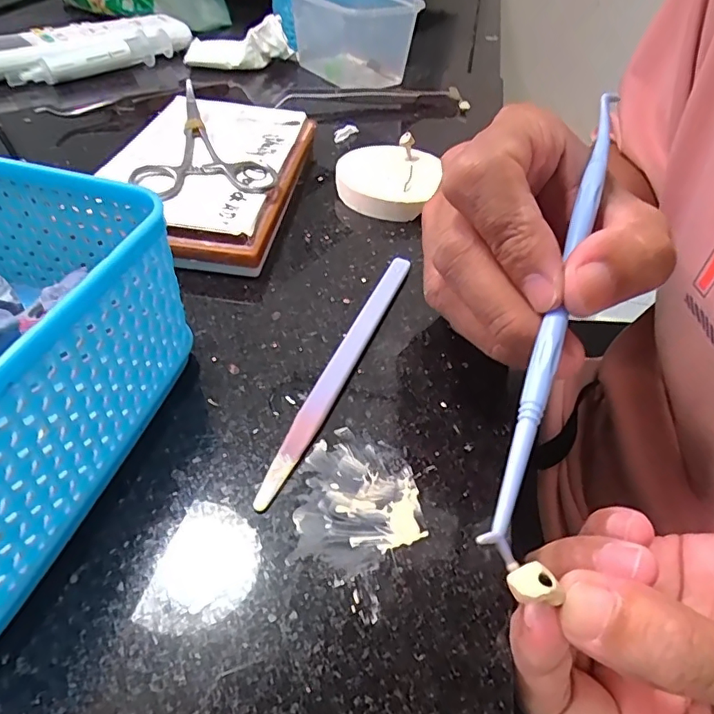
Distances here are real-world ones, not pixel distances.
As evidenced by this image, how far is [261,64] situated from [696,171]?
34.4 cm

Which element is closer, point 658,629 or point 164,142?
point 658,629

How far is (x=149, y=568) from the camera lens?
0.143 m

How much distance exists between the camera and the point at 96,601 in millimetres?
137

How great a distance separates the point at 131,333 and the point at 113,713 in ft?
0.319

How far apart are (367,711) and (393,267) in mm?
178

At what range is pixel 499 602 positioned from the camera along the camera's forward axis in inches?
5.64

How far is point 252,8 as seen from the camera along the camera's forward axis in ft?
2.160

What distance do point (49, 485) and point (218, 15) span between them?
0.635m

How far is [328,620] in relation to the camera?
0.451ft

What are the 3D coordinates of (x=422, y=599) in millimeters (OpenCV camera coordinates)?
(18, 68, 143)

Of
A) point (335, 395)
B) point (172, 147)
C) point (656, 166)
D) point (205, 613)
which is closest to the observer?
point (205, 613)

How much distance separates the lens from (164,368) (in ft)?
0.581

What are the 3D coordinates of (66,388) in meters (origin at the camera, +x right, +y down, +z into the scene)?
(-0.074, 0.008, 0.131)

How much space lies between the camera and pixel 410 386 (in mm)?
198

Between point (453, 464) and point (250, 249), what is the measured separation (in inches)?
5.08

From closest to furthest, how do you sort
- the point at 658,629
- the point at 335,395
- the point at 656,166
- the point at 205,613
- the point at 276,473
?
the point at 658,629
the point at 205,613
the point at 276,473
the point at 335,395
the point at 656,166

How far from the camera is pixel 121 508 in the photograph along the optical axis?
0.155 meters

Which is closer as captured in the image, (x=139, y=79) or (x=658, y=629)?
(x=658, y=629)

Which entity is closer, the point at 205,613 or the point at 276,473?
the point at 205,613

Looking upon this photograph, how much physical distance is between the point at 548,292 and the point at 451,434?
0.215ft

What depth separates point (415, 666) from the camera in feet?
0.429

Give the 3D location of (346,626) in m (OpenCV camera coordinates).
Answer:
(-0.003, 0.072, 0.136)
